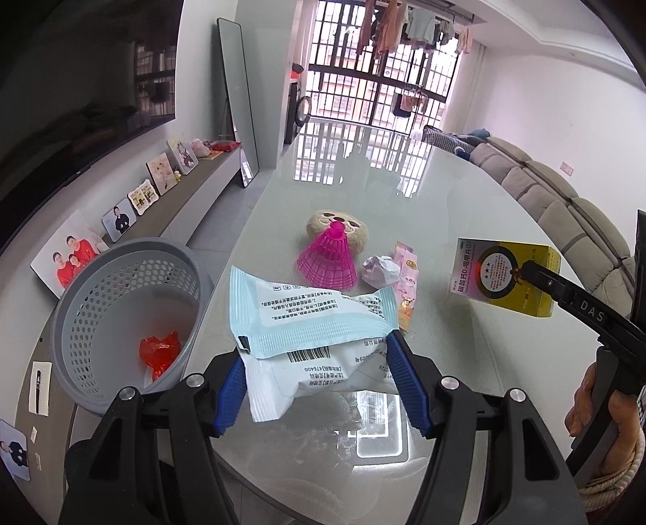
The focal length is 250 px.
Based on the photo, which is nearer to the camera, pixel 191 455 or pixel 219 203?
pixel 191 455

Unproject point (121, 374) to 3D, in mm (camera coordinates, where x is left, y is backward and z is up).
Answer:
(359, -301, -186)

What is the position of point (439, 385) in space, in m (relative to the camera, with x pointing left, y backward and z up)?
(-0.039, -0.071, -0.039)

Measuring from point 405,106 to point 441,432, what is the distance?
3.75 m

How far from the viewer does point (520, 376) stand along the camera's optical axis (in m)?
0.21

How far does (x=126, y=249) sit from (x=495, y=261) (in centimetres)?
48.6

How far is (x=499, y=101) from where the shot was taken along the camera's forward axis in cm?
218.4

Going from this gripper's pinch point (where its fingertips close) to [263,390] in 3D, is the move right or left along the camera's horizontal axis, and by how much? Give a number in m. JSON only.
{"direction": "left", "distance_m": 0.023}

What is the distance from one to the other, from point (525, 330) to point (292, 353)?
0.34 meters

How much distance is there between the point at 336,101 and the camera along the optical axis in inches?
127.58

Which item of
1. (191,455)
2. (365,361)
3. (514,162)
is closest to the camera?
(191,455)

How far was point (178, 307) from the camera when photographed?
1.273 feet

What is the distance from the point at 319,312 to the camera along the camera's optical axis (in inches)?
4.68

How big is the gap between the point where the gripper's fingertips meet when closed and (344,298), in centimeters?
2.3

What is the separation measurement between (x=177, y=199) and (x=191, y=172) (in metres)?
0.32

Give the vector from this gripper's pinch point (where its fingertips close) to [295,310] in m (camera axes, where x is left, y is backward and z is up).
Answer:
(0.013, 0.013, 0.015)

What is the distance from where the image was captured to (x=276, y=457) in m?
0.14

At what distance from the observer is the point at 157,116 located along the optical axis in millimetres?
815

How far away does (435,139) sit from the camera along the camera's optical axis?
245.5 cm

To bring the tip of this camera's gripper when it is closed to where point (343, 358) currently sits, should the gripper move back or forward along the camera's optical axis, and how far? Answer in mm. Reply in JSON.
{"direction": "back", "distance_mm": 24}

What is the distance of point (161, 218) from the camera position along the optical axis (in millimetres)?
885

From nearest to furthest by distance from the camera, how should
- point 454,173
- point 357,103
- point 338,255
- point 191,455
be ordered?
point 191,455
point 338,255
point 454,173
point 357,103

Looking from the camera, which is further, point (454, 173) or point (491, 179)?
point (491, 179)

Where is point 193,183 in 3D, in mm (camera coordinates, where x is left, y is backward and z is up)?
(692, -1132, 463)

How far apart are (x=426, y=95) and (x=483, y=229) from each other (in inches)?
131.54

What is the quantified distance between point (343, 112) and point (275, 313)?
13.535ft

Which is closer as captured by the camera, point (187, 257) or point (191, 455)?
point (191, 455)
